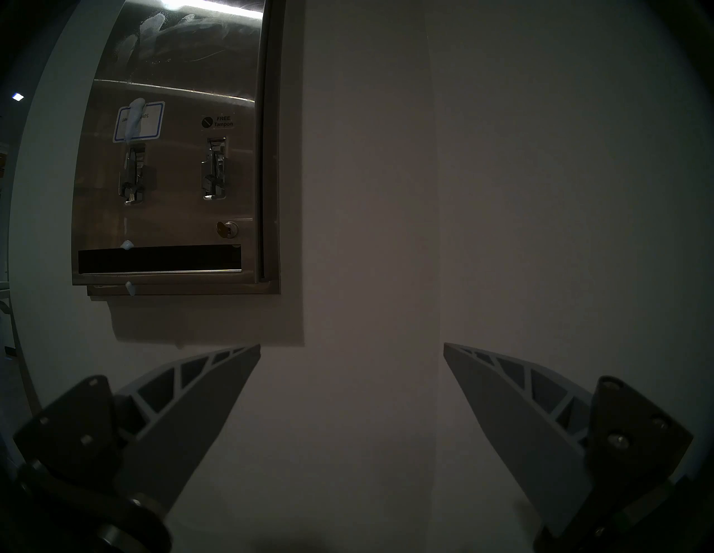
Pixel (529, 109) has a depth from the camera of 368 mm.
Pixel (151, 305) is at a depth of 403 mm.
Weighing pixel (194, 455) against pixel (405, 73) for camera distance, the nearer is pixel (194, 455).
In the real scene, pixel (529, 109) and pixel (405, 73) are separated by 207 mm, point to point.
